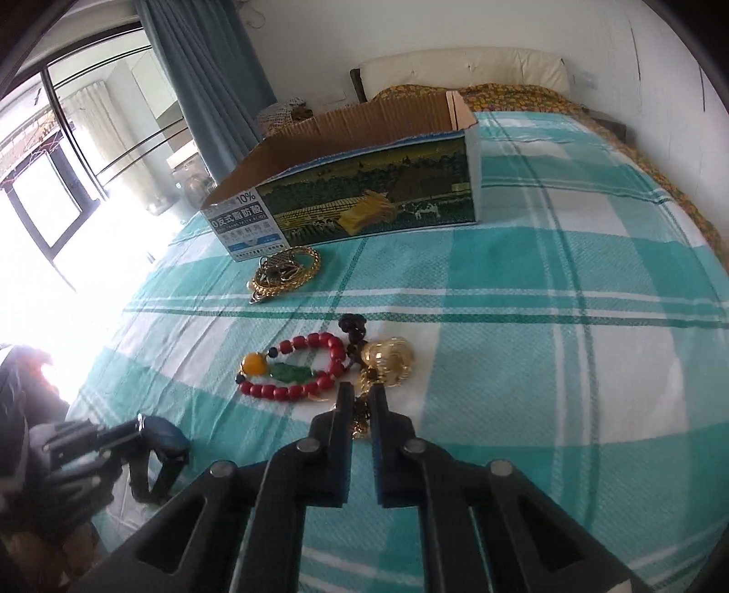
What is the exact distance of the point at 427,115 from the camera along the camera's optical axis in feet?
0.974

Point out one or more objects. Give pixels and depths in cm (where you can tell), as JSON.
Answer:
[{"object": "red bead bracelet", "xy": [296, 370]}, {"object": "gold trinket chain", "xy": [387, 361]}, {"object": "open cardboard box", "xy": [365, 201], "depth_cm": 22.4}]

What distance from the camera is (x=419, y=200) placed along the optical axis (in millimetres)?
214

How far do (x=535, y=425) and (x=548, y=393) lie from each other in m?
0.019

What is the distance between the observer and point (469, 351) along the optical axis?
0.498 ft

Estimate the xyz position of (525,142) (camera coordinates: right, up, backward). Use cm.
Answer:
(25.3, 26.5, -31.0)

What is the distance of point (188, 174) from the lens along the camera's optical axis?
202.8 centimetres

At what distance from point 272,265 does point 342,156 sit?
0.116m

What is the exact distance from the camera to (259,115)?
1.872 metres

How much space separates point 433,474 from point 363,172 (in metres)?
0.208

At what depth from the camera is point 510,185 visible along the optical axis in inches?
9.59

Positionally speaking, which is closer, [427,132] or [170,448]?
[170,448]

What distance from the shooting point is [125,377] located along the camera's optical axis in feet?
0.812

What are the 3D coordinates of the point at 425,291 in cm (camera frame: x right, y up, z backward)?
(4.6, 1.7, -19.0)

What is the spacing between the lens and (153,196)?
2255mm

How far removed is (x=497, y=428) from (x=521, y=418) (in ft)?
0.045

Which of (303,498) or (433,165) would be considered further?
(433,165)

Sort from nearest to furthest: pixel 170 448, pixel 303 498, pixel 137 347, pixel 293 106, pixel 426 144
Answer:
pixel 303 498
pixel 170 448
pixel 426 144
pixel 137 347
pixel 293 106
